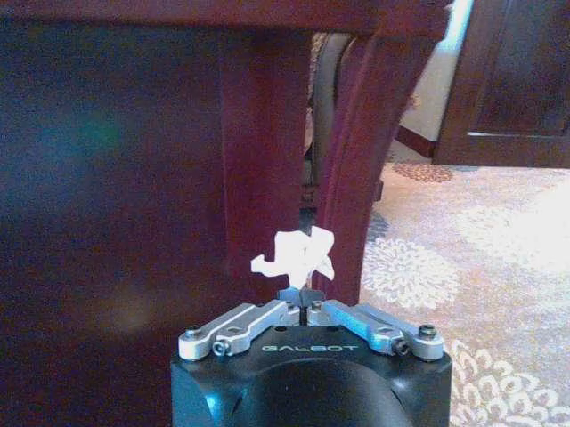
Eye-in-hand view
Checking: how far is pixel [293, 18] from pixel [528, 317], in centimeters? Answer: 99.8 centimeters
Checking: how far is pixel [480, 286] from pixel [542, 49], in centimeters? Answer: 128.0 centimeters
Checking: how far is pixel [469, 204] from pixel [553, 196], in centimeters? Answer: 44.8 centimeters
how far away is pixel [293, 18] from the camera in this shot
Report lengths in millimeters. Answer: 280 millimeters
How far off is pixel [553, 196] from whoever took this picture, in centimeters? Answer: 155.7 centimeters
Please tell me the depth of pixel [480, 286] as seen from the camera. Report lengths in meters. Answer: 1.008 meters
